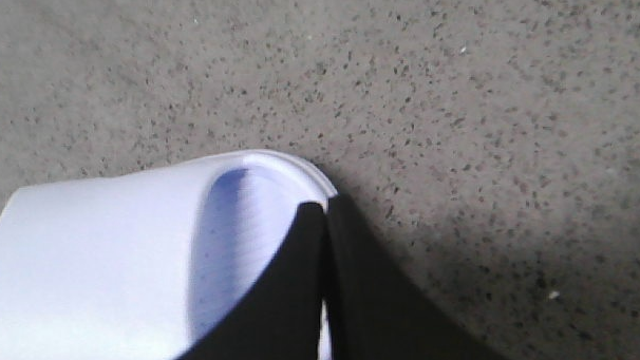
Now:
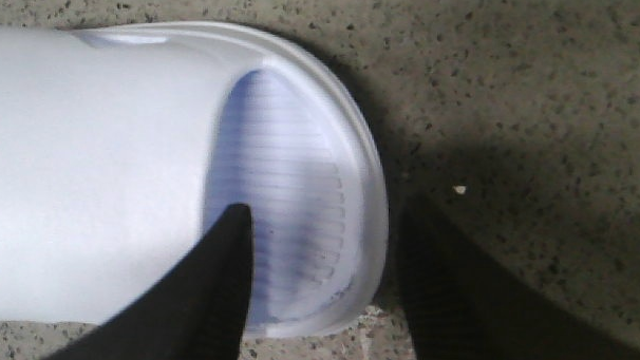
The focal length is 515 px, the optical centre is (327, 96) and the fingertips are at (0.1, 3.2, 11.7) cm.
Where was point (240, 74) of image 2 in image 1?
[224, 170]
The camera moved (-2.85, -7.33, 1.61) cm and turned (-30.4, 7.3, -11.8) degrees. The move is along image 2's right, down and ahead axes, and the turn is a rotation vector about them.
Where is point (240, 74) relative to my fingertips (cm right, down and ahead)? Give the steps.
Match in image 1: (224, 170)
Lens distortion: small
Corrected for the turn = (224, 170) rotated by (30.4, -7.3, 11.8) degrees = (157, -150)
Disparity in y = -150 - 74 = -224 px
Pixels from centre = -150 - 96 = -246 px
Depth = (focal length * move down - pixels from centre * move ahead) / disparity = (515 * (-7.33) - (-246) * 1.61) / (-224) = (-3774.95 - (-396.06)) / (-224) = -3378.89 / (-224) = 15.1 cm
Right of the camera = (x - centre x) * depth / focal length = (240 - 327) * 15.1 / 515 = -2.6 cm
Down from the camera = (y - centre y) * depth / focal length = (74 - 96) * 15.1 / 515 = -0.6 cm
From the fingertips = (right, down, depth) - fingertips = (-2.6, -0.6, 15.1) - (0.1, 3.2, 11.7) = (-2.7, -3.8, 3.4) cm
Between the fingers? no
